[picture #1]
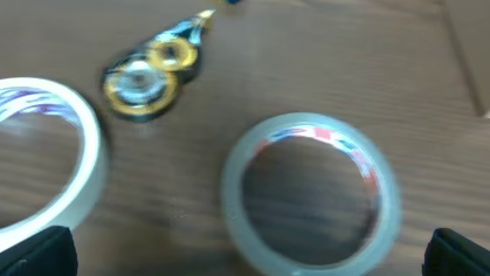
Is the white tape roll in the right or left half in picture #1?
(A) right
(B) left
(B) left

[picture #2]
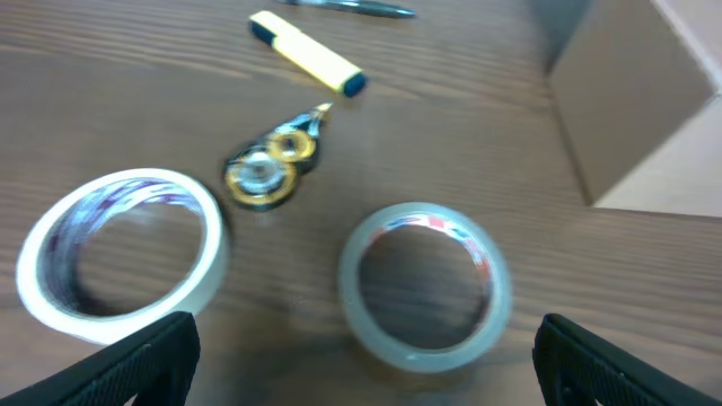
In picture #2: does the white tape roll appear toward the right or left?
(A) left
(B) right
(A) left

